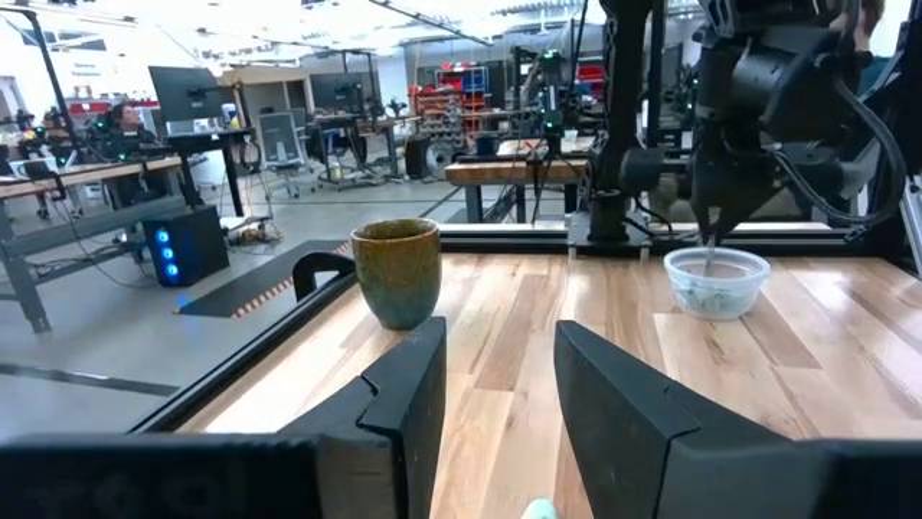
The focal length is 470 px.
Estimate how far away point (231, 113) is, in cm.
409.0
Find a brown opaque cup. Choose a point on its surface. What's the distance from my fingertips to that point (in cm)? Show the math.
Where the fingertips would meet: pixel (507, 345), depth ≈ 11.0 cm
Brown opaque cup: pixel (395, 244), depth ≈ 49.9 cm
Ahead = object depth − fingertip depth = 49.9 − 11.0 = 38.9 cm
Right of the fingertips ≈ -8.4 cm
Down from the fingertips ≈ -3.9 cm
Distance = √(ahead² + right² + down²) = √(38.9² + (-8.4)² + (-3.9)²) = 40.0 cm
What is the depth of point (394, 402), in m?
0.068
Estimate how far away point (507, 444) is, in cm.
35.9
